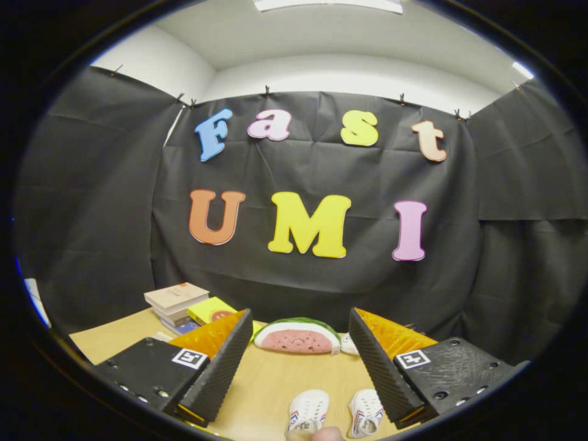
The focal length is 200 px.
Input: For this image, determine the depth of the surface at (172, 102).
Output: 0.96 metres
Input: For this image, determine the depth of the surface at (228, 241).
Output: 0.93 metres
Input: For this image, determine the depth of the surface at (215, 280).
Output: 0.91 metres
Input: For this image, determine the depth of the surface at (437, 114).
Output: 0.77 metres
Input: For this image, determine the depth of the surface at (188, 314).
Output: 0.59 metres
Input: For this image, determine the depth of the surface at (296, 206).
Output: 0.90 metres
